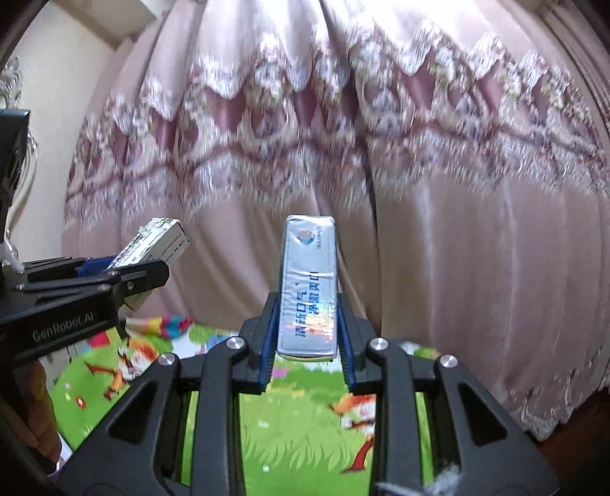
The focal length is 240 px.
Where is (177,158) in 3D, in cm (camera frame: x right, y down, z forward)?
(-44.9, -27.5, 68.1)

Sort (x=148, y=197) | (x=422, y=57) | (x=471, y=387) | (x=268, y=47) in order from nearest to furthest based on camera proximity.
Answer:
1. (x=471, y=387)
2. (x=422, y=57)
3. (x=268, y=47)
4. (x=148, y=197)

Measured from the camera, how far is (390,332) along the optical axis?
629mm

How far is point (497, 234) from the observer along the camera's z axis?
0.446 m

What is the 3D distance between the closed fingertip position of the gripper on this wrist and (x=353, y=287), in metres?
0.549

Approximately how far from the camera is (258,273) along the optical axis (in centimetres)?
67.7

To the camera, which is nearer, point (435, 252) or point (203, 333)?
point (435, 252)

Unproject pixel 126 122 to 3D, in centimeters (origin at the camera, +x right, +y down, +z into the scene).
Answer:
(-79.7, -50.9, 69.9)

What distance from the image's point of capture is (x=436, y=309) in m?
0.563

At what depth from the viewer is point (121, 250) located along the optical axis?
0.637 m

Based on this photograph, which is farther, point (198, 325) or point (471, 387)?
point (198, 325)

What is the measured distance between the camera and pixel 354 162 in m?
0.578

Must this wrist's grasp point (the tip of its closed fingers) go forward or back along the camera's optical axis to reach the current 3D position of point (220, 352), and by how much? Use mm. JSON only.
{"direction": "back", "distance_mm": 60}

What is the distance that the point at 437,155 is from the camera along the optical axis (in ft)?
1.819

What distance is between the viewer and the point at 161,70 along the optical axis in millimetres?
661

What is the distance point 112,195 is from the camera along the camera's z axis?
0.693 meters

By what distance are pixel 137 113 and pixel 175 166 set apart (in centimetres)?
31.0

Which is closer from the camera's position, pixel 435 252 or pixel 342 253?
pixel 435 252

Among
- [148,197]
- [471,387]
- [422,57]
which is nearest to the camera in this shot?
[471,387]

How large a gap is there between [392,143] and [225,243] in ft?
1.750

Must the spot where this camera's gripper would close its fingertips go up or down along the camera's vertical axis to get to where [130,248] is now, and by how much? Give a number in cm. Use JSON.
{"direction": "up", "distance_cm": 2.9}

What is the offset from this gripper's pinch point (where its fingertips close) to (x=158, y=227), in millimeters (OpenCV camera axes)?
(-111, -44, 17)

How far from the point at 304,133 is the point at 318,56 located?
10.41 inches

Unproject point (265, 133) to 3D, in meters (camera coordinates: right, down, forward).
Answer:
(-0.120, -0.298, 0.611)

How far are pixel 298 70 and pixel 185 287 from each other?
33.74 inches

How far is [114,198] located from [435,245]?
1144mm

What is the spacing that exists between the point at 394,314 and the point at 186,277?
0.681 meters
